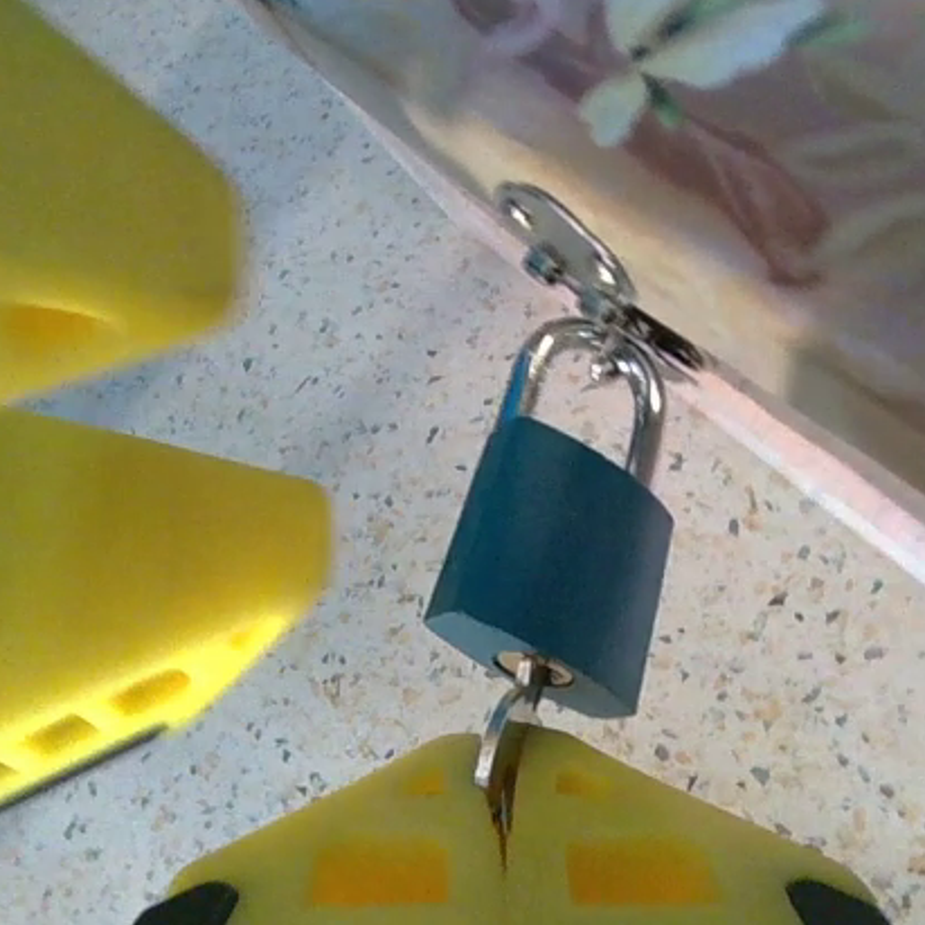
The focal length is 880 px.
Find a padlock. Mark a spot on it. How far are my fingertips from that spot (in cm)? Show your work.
Where the fingertips would meet: pixel (509, 788), depth: about 9.3 cm
Padlock: pixel (554, 563), depth: about 8.6 cm
Forward = object depth - fingertip depth = 8.6 - 9.3 = -0.7 cm
Right of the fingertips: about 0.4 cm
Down from the fingertips: about -2.5 cm
Distance = sqrt(forward^2 + right^2 + down^2) = sqrt((-0.7)^2 + 0.4^2 + (-2.5)^2) = 2.6 cm
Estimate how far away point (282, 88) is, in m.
0.29
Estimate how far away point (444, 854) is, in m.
0.07
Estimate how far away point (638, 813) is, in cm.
7.4
